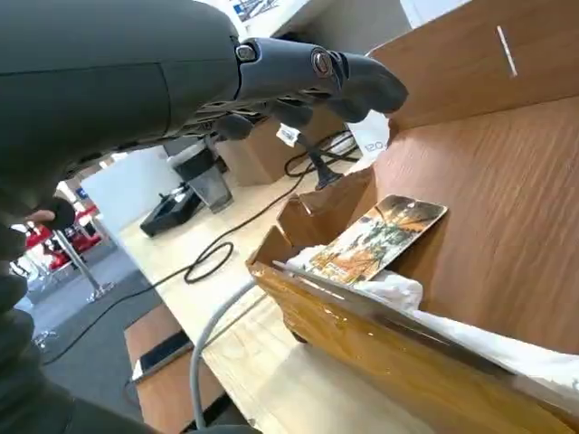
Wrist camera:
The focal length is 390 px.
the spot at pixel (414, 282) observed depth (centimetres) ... 16
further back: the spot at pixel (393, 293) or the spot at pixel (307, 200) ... spot at pixel (307, 200)
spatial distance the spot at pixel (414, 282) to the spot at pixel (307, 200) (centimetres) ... 10
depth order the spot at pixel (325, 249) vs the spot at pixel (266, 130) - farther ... spot at pixel (266, 130)
